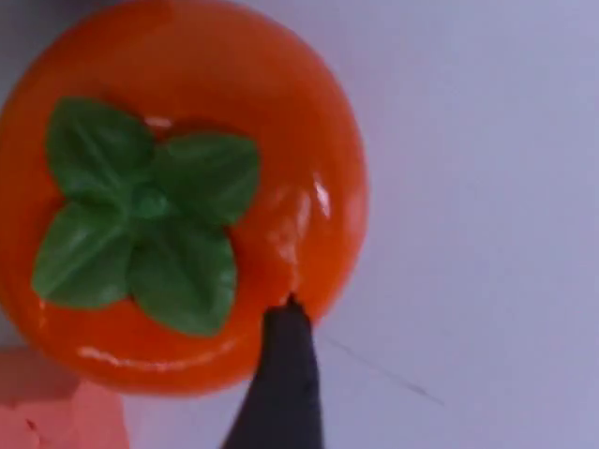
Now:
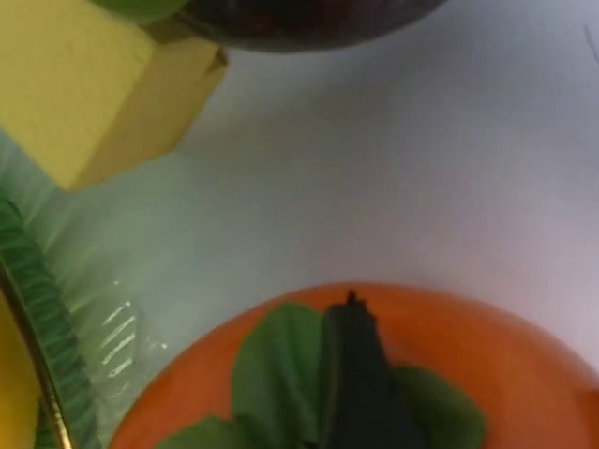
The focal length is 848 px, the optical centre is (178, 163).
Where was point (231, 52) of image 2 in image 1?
out of view
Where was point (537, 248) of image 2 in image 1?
hidden
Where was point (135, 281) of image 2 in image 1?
out of view
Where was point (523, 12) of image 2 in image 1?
out of view
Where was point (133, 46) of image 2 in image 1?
out of view
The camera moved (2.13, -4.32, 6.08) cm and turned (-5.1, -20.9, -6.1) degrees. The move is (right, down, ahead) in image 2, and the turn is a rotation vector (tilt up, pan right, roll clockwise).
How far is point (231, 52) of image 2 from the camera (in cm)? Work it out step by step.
Match in image 1: out of view, so can't triangulate
Estimated depth ≈ 16.6 cm
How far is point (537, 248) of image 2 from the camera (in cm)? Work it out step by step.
Match in image 1: hidden, so can't triangulate
Estimated depth ≈ 14.4 cm
